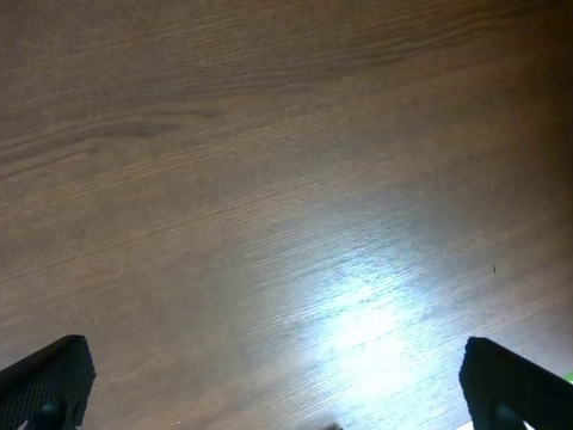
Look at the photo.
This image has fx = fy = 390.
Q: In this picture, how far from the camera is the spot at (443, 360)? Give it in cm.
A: Estimated at 40.6 cm.
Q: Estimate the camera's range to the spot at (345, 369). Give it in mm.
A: 375 mm.
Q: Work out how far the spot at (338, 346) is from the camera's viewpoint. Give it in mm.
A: Looks like 368 mm.
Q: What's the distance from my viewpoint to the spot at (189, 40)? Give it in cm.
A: 29.3 cm from the camera.
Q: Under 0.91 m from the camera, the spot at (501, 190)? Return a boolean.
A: true
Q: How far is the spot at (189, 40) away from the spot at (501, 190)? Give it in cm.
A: Close to 32.8 cm.
